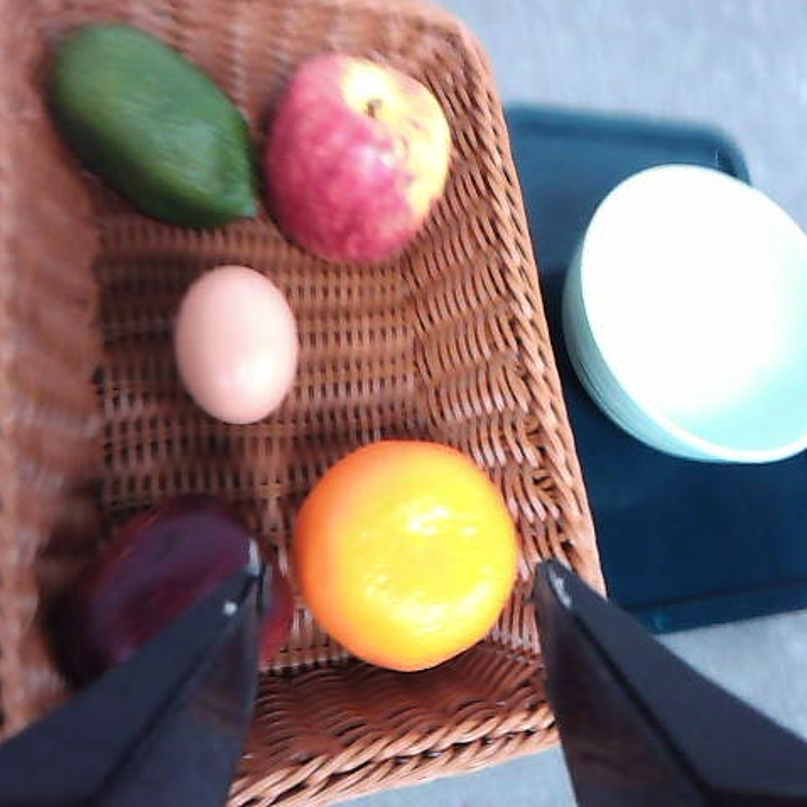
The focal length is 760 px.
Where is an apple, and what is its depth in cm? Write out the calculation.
Position in the image: (357, 157)
Edges: (323, 256), (387, 66)
Apparent size = sqrt((387 - 323)^2 + (256 - 66)^2) = 200 px
Real size ≈ 7.7 cm
Depth = focal length * real size / apparent size = 760 * 7.7 / 200 = 29.3 cm
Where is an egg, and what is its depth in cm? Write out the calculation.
Position in the image: (238, 343)
Edges: (228, 265), (244, 425)
Apparent size = sqrt((244 - 228)^2 + (425 - 265)^2) = 161 px
Real size ≈ 5.9 cm
Depth = focal length * real size / apparent size = 760 * 5.9 / 161 = 27.9 cm
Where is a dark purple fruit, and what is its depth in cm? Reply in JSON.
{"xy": [161, 579], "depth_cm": 21.8}
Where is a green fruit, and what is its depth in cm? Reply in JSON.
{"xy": [154, 124], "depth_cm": 26.9}
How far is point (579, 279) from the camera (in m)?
0.32
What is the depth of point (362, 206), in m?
0.28
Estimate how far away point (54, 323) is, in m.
0.26
